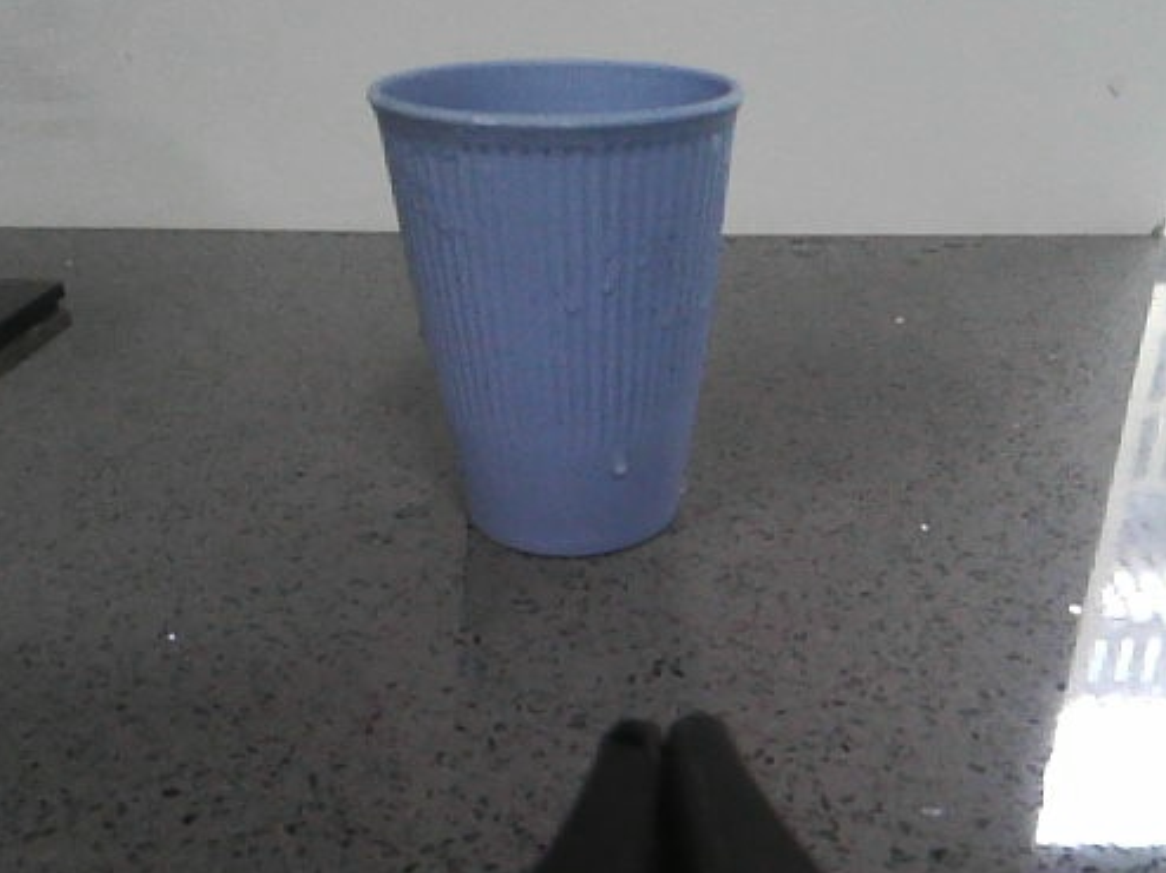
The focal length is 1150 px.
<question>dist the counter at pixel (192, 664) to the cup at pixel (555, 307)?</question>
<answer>108 millimeters</answer>
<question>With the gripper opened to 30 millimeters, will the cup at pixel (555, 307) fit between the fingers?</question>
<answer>no</answer>
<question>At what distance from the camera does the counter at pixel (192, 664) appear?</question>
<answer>246 millimeters</answer>
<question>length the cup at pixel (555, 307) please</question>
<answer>121 millimeters</answer>
